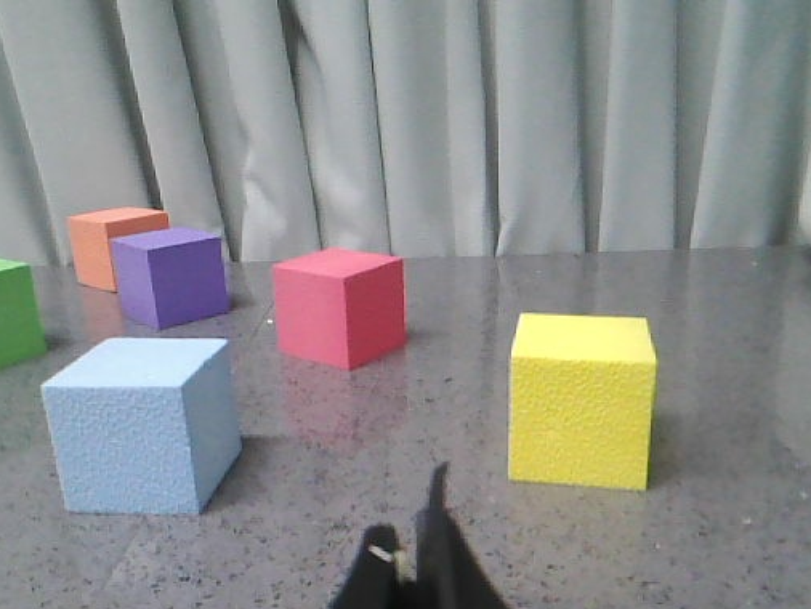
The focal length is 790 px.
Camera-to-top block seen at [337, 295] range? 18.8 inches
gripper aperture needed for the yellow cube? 2.3 inches
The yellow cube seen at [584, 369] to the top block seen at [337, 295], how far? 7.6 inches
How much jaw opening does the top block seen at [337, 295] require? 3.3 inches
